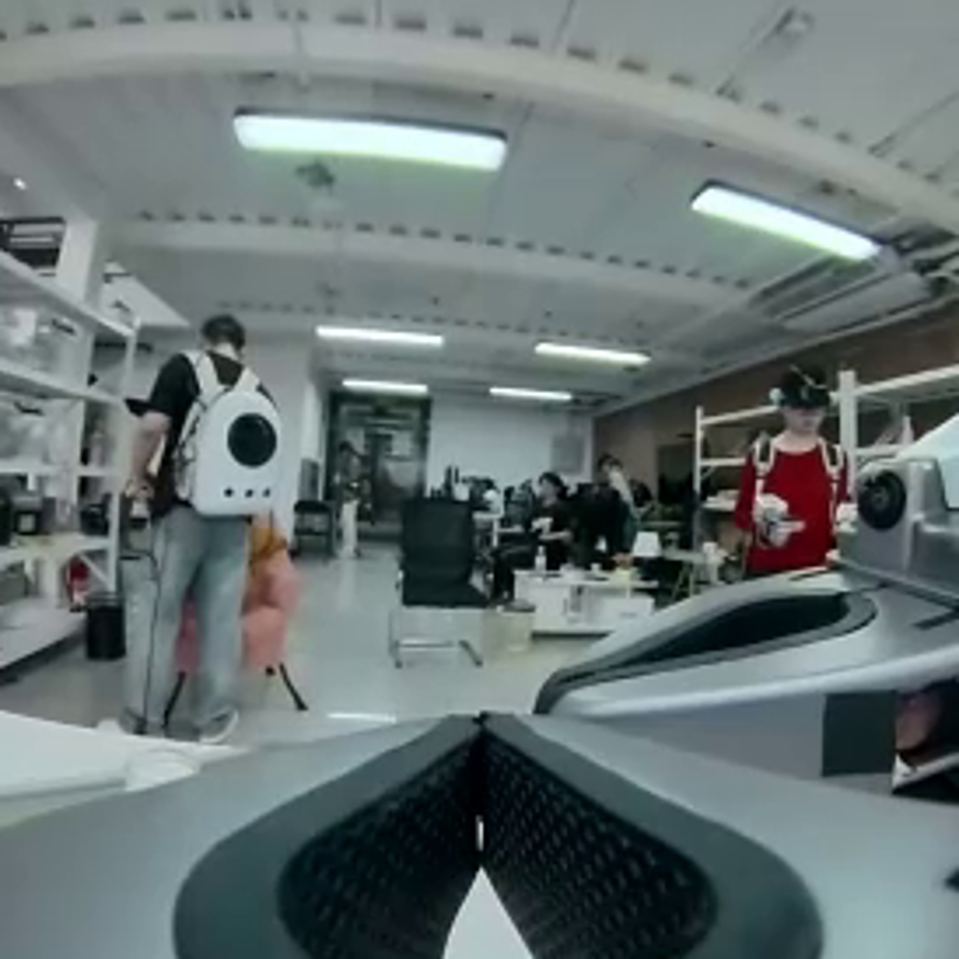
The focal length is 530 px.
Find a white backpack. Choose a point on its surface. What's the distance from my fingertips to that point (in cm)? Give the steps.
Where the fingertips would meet: pixel (514, 696), depth ≈ 11.0 cm
White backpack: pixel (229, 442), depth ≈ 167.6 cm
Forward = object depth - fingertip depth = 167.6 - 11.0 = 156.6 cm
Right of the fingertips ≈ -83.8 cm
Down from the fingertips ≈ -8.7 cm
Distance = sqrt(forward^2 + right^2 + down^2) = sqrt(156.6^2 + (-83.8)^2 + (-8.7)^2) = 177.8 cm
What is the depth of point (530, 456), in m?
5.527
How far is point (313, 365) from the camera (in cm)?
526.8
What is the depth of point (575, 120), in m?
2.404
